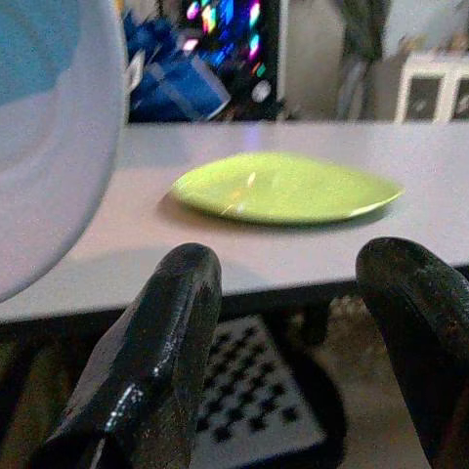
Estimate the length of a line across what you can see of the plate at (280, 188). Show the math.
Actual size ≈ 23.0 cm
Edge pixels: (172, 188), (401, 188)
Size in pixels = 401 - 172 = 229 px
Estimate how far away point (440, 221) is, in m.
0.36
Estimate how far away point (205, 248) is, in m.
0.10
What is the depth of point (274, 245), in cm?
31.0
